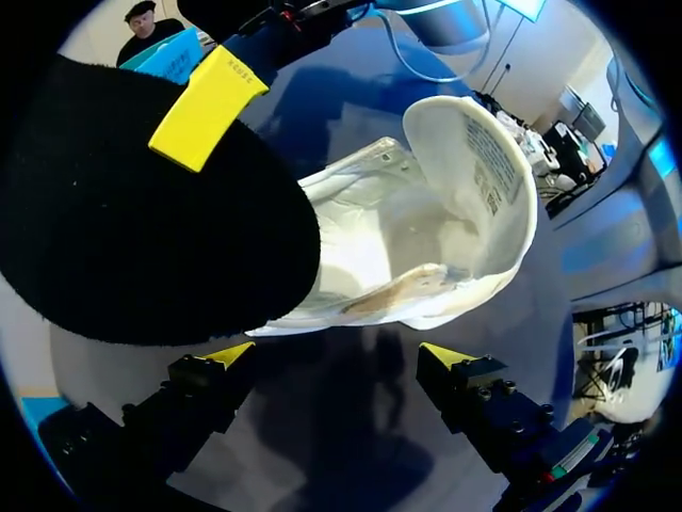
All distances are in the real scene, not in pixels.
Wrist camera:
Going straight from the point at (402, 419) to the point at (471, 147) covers 8.5 inches.
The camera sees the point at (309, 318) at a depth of 4.3 inches.
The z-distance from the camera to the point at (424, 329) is 7.4 inches.
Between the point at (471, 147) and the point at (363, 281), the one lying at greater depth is the point at (363, 281).
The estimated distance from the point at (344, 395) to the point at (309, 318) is 4.3 inches.
